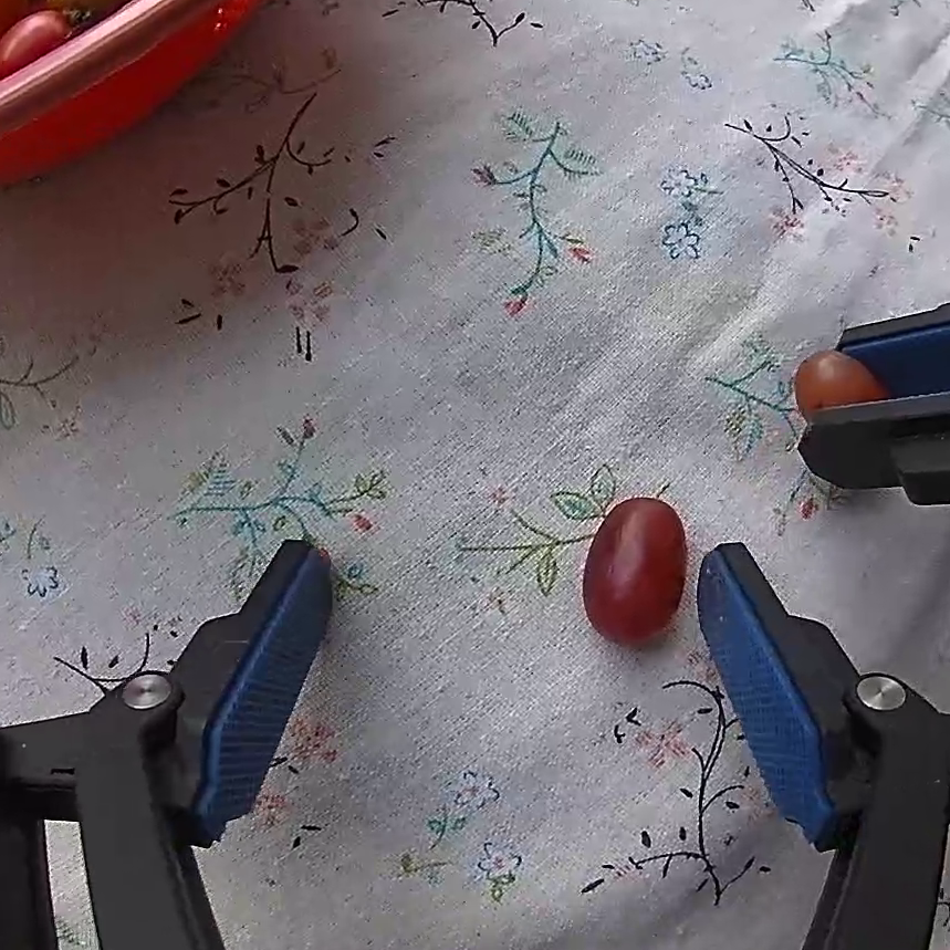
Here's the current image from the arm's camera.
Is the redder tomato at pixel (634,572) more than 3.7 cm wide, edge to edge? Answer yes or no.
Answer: no
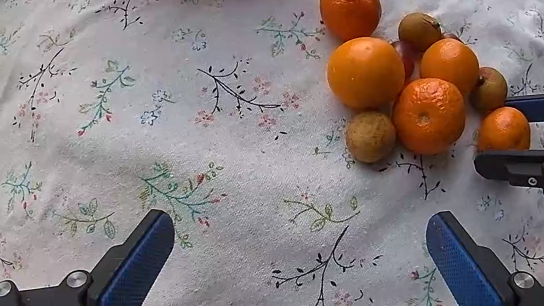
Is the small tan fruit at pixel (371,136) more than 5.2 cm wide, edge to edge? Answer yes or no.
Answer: no
